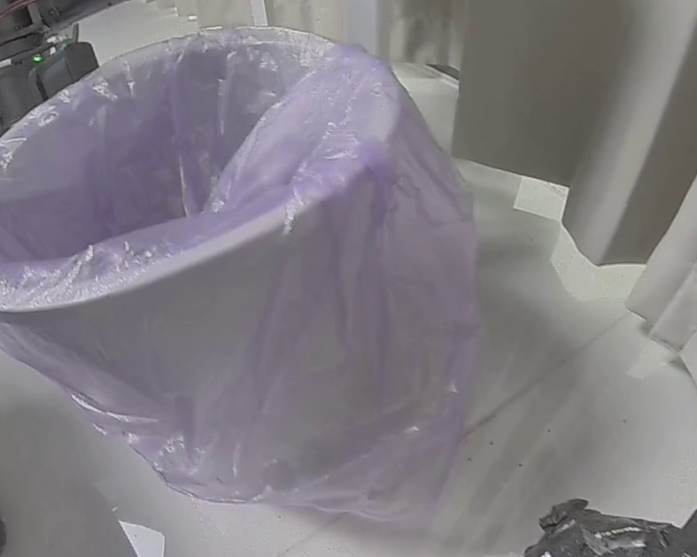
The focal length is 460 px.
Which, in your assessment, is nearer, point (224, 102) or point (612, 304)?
point (224, 102)

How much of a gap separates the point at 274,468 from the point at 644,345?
371 mm

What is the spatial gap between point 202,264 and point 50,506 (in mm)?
331

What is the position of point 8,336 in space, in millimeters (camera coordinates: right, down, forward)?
(-124, 13, 148)

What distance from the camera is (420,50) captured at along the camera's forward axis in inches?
30.03

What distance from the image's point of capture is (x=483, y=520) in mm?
291

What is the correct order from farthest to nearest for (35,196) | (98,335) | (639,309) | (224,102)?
1. (639,309)
2. (224,102)
3. (35,196)
4. (98,335)

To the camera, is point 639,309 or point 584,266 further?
point 584,266

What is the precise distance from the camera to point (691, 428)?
0.322 meters

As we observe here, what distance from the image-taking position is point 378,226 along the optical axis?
178mm

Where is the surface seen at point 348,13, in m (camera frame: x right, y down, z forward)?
(-0.002, -0.180, 0.307)

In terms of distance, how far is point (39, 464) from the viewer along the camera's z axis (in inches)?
13.69

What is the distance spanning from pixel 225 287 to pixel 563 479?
0.976 feet

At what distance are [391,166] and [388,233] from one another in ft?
0.083

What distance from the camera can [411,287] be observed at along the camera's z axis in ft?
0.656

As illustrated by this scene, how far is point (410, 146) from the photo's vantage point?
19.0cm

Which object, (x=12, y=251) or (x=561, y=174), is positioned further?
(x=561, y=174)

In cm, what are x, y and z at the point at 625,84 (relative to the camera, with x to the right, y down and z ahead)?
(22.6, -17.7, 35.5)

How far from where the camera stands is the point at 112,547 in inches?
11.59

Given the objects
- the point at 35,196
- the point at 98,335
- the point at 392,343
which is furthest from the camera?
the point at 35,196

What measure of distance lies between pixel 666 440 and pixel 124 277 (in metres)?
0.404

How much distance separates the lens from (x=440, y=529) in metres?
0.290

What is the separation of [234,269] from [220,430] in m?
0.075
